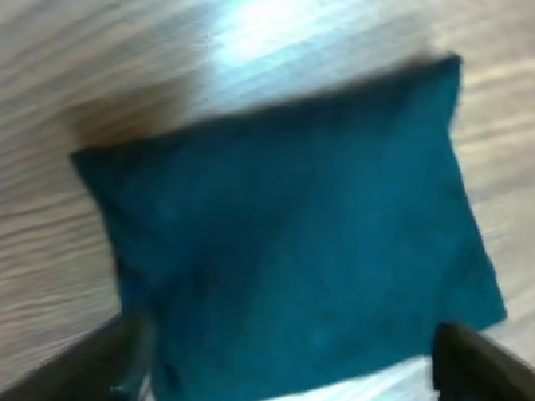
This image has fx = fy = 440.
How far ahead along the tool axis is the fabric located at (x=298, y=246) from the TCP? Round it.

Approximately 13 centimeters.

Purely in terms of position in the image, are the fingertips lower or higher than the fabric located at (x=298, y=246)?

Lower.

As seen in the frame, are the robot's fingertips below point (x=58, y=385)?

No.

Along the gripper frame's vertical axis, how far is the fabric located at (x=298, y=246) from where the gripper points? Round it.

Down: 7 centimeters.

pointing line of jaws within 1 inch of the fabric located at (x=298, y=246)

No

